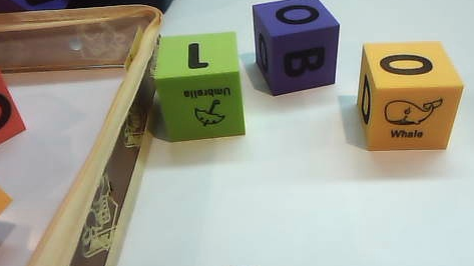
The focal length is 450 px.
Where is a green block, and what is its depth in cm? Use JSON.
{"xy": [198, 87], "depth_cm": 27.4}
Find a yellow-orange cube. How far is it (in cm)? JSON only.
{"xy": [410, 90], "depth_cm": 25.9}
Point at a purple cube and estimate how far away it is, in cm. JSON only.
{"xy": [296, 30], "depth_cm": 31.2}
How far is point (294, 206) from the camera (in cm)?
25.6
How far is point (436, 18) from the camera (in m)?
0.427
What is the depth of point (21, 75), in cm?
36.4
